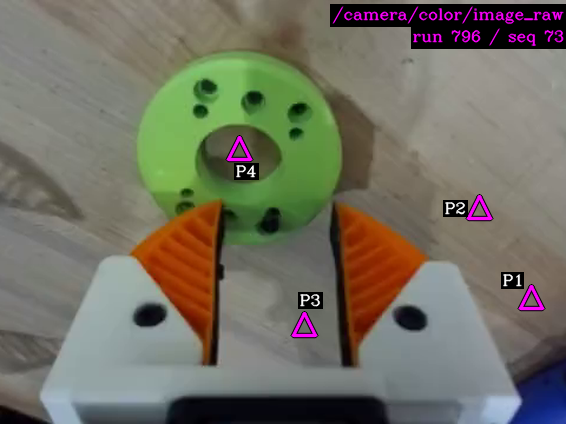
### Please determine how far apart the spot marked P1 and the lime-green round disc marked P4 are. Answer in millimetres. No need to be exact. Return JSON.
{"value_mm": 204}

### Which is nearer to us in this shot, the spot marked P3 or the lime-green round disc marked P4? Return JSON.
{"value": "lime-green round disc marked P4"}

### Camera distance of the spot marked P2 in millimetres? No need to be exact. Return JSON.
{"value_mm": 234}

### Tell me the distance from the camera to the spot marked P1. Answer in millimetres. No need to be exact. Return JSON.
{"value_mm": 272}

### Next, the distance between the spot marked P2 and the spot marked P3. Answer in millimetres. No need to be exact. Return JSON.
{"value_mm": 125}

